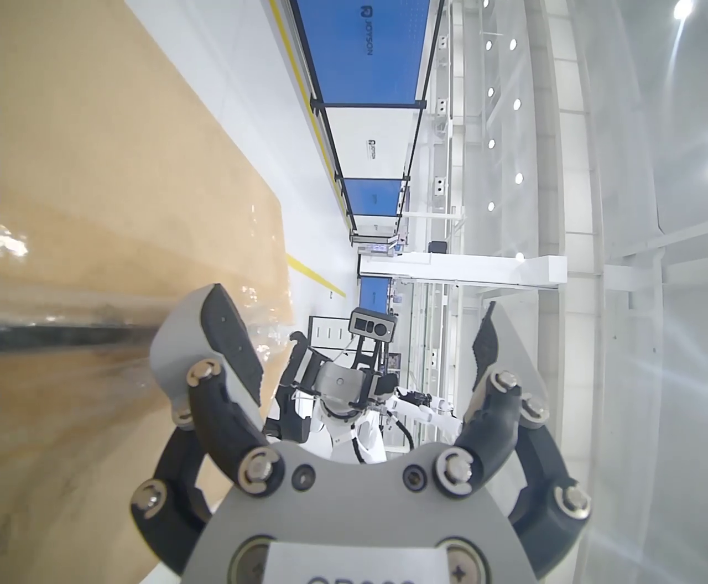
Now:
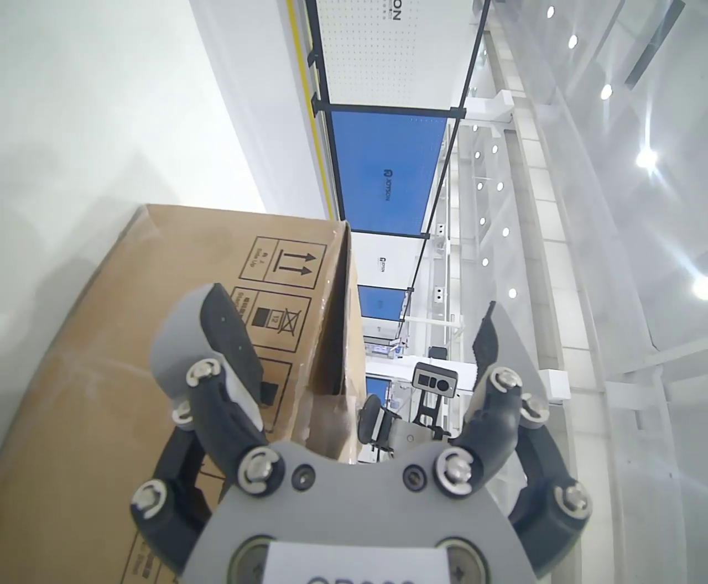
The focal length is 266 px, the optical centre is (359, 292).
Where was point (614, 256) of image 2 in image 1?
[635, 129]
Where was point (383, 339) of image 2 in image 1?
[381, 238]
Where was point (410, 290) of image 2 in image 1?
[406, 178]
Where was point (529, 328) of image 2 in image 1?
[533, 215]
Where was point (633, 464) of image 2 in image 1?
[621, 344]
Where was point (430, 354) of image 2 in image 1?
[430, 249]
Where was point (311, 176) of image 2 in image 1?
[264, 25]
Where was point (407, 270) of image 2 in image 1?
[402, 154]
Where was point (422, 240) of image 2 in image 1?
[418, 112]
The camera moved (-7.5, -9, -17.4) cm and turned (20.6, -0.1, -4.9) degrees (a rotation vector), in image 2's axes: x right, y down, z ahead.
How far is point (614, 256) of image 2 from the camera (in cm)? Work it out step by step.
Same point in image 1: (635, 129)
Lens distortion: too large to triangulate
Estimated depth ≈ 397.8 cm
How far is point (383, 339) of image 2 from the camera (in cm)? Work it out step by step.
Same point in image 1: (381, 238)
Lens distortion: small
With the camera's turn undone = (381, 238) rotated by (-20.6, 0.1, 4.9) degrees = (382, 337)
Parallax in y = 337 − 339 = -2 px, too small to triangulate
Estimated depth ≈ 592.7 cm
